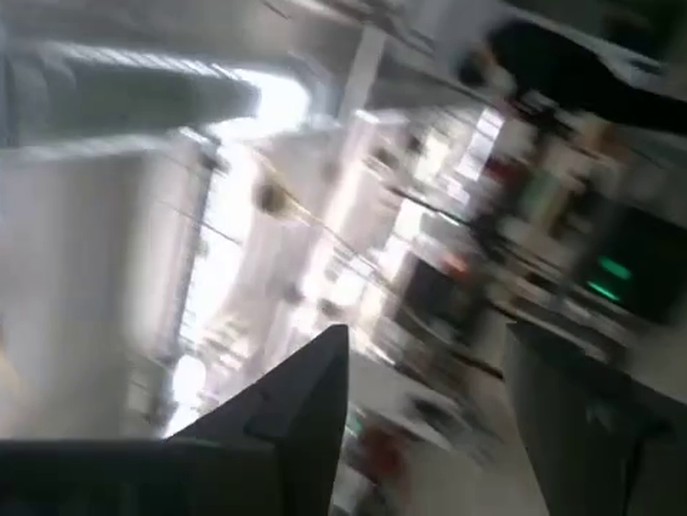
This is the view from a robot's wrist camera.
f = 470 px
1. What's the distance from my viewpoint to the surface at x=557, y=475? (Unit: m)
0.077 m
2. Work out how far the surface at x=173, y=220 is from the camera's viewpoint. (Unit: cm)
297.1 cm
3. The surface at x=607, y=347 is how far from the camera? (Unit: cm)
279.0 cm
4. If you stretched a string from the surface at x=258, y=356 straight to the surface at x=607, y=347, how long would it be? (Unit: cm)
277.3 cm
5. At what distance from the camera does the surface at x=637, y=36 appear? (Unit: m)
3.000 m
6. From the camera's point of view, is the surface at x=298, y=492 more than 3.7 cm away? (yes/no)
yes
